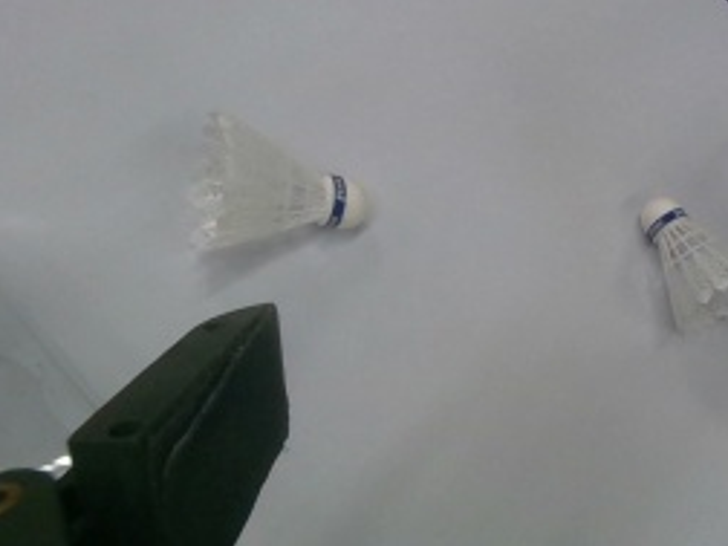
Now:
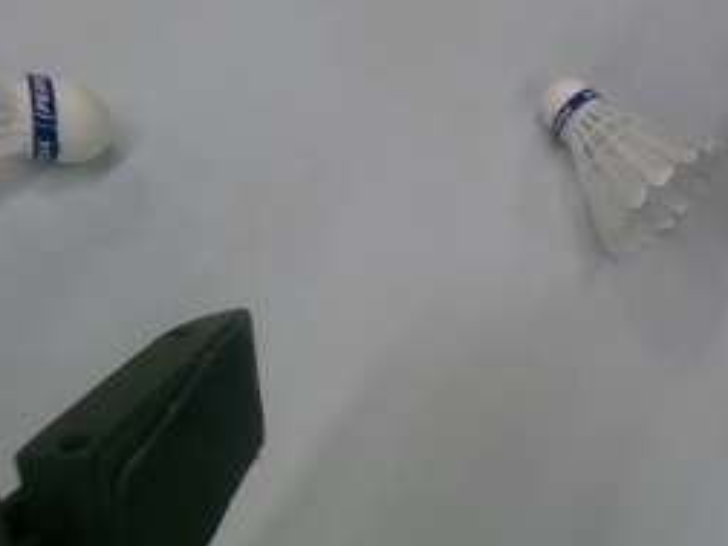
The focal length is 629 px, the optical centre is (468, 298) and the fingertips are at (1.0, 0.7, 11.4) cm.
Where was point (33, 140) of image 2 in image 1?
[329, 216]
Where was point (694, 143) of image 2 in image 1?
out of view
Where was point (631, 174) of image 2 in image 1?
[701, 277]
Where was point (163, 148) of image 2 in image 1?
[393, 223]
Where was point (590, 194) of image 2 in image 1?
[669, 284]
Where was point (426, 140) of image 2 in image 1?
[557, 231]
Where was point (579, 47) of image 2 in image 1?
[675, 168]
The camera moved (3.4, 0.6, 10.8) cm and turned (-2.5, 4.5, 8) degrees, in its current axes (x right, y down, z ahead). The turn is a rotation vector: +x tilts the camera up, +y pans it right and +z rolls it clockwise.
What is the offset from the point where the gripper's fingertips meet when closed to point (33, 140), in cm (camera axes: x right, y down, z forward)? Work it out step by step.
Match in image 1: (329, 216)
Lens distortion: small
With the camera's turn undone = (329, 216) rotated by (2.5, -4.5, -8) degrees = (263, 210)
Parallax in x = 263 - 33 = 230 px
Pixels from centre = 263 - 468 = -205 px
Depth = (focal length * move right - pixels from centre * move ahead) / parallax = (629 * 3.4 - (-205) * 10.8) / 230 = (2138.6 - (-2214)) / 230 = 4352.6 / 230 = 18.9 cm
Right of the camera = (x - centre x) * depth / focal length = (33 - 468) * 18.9 / 629 = -13.1 cm
Down from the camera = (y - centre y) * depth / focal length = (140 - 298) * 18.9 / 629 = -4.7 cm
Offset = (right, down, depth) - fingertips = (-13.1, -4.7, 18.9) - (1.0, 0.7, 11.4) = (-14.1, -5.4, 7.5) cm
Between the fingers? no
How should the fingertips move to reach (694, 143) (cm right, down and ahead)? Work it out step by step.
Match in image 1: out of view, so can't triangulate
Estimated depth ≈ 24.1 cm
Right of the camera = (x - centre x) * depth / focal length = (694 - 468) * 24.1 / 629 = 8.7 cm
Down from the camera = (y - centre y) * depth / focal length = (143 - 298) * 24.1 / 629 = -5.9 cm
Offset = (right, down, depth) - fingertips = (8.7, -5.9, 24.1) - (1.0, 0.7, 11.4) = (7.7, -6.6, 12.7) cm
Between the fingers? no
